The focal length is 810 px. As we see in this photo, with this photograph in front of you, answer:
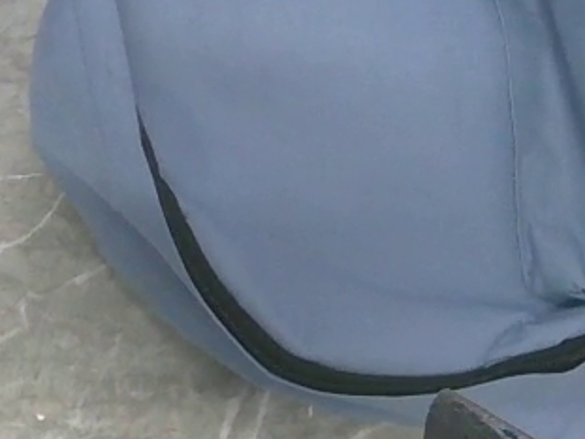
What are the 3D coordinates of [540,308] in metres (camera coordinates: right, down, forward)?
(0.104, 0.038, 0.352)

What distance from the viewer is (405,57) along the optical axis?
347 millimetres

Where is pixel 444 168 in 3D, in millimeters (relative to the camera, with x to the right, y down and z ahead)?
(62, -20, 349)

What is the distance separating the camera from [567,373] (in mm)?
338

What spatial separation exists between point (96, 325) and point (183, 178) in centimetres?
9.2

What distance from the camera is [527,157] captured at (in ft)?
1.191

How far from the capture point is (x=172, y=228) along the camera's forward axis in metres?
0.277

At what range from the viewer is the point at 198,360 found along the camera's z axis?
14.08 inches

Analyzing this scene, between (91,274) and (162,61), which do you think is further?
(91,274)

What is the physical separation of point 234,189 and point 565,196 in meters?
0.147

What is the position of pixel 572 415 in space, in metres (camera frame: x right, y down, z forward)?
(0.120, 0.085, 0.355)

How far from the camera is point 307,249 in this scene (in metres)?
0.314

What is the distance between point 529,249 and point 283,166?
0.116 metres

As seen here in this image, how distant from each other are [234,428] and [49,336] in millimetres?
91

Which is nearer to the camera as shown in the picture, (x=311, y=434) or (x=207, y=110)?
(x=207, y=110)

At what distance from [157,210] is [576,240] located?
18.5 cm

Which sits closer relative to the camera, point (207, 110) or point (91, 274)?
point (207, 110)

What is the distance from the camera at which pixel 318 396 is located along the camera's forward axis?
0.310m

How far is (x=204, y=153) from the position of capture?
0.308 m

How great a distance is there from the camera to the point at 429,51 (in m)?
0.351

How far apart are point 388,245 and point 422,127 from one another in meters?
0.053
